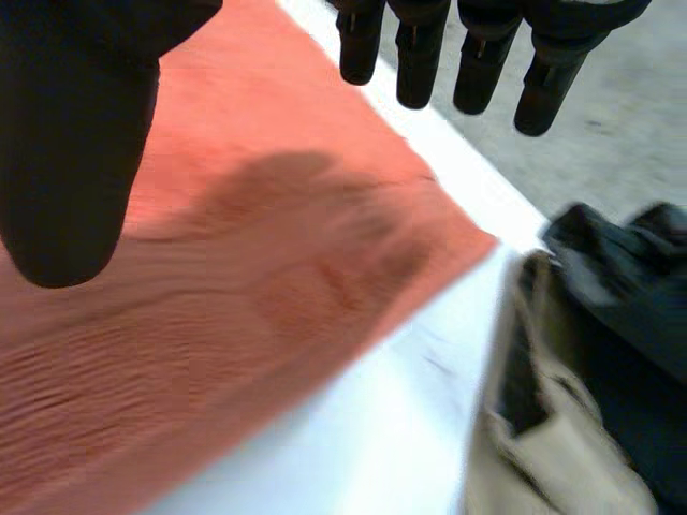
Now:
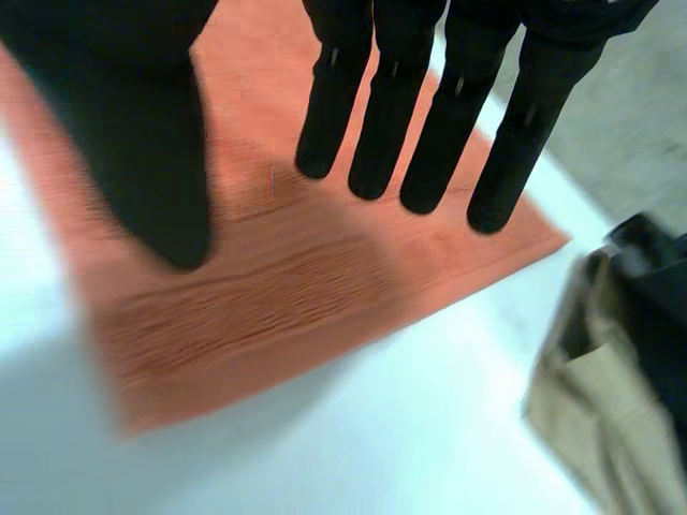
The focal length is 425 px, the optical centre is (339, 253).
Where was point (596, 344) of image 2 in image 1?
[548, 410]
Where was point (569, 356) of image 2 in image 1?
[516, 426]
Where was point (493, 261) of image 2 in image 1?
[406, 289]
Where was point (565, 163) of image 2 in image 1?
[484, 150]
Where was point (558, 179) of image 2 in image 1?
[481, 168]
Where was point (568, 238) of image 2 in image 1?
[493, 242]
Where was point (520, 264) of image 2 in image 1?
[441, 286]
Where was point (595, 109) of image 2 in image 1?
[511, 88]
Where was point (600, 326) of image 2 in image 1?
[550, 376]
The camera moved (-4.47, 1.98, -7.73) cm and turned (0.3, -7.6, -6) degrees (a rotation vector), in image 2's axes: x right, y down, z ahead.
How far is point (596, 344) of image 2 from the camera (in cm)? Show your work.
Match in image 1: (548, 410)
Lens distortion: small
Corrected for the turn = (548, 410) rotated by (-0.3, 7.6, 6) degrees = (604, 450)
Disparity in y = 450 - 344 = 106 px
Pixels from centre = 450 - 253 = 197 px
Depth = (focal length · move down - pixels from centre · move ahead) / disparity = (425 · 1.98 - 197 · (-7.73)) / 106 = (841.5 - (-1522.81)) / 106 = 2364.31 / 106 = 22.3 cm
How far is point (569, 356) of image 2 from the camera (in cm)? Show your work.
Match in image 1: (516, 426)
Lens distortion: small
Corrected for the turn = (516, 426) rotated by (-0.3, 7.6, 6) degrees = (566, 462)
Disparity in y = 462 - 356 = 106 px
Pixels from centre = 462 - 253 = 209 px
Depth = (focal length · move down - pixels from centre · move ahead) / disparity = (425 · 1.98 - 209 · (-7.73)) / 106 = (841.5 - (-1615.57)) / 106 = 2457.07 / 106 = 23.2 cm
